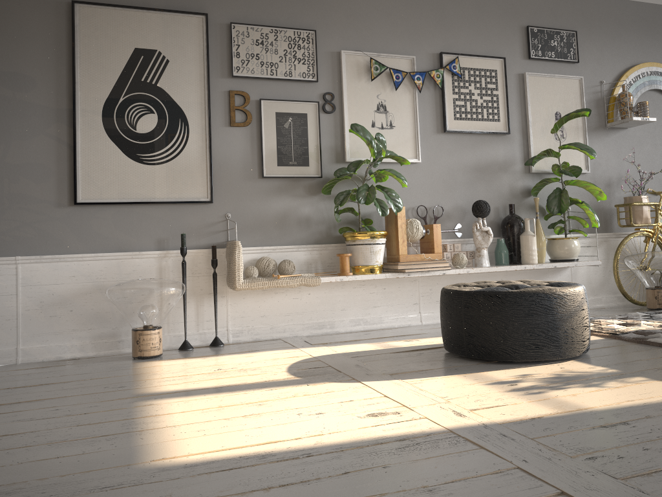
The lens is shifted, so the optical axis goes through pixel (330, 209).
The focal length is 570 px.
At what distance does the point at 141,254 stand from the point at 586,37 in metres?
3.96

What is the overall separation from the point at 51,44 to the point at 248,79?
1.19 metres

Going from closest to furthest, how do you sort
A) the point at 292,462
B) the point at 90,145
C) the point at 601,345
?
1. the point at 292,462
2. the point at 601,345
3. the point at 90,145

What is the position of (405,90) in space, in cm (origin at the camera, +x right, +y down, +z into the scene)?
(54, -87, 417)

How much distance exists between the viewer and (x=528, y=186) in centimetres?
450

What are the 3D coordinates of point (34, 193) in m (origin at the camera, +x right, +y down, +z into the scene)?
(-1.72, -0.09, 3.32)

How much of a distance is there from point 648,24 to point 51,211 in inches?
199

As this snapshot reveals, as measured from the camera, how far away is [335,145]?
3980mm

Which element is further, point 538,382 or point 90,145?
point 90,145

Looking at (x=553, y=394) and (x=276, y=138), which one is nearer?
(x=553, y=394)

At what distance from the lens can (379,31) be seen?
4.16m

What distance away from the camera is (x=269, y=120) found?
3.81 metres

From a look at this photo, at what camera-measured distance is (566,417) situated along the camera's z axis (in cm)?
182

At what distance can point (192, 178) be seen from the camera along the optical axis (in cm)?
361

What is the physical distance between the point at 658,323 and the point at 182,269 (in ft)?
9.58

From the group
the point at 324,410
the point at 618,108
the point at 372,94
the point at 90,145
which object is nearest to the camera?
the point at 324,410

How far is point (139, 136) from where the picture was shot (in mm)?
3523

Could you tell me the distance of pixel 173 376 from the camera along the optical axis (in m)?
2.69

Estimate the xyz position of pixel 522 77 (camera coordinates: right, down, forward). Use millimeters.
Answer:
(1529, -1052, 4563)

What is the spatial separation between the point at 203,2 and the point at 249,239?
157 cm

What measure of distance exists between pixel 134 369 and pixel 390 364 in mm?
1289

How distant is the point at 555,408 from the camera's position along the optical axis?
192 centimetres
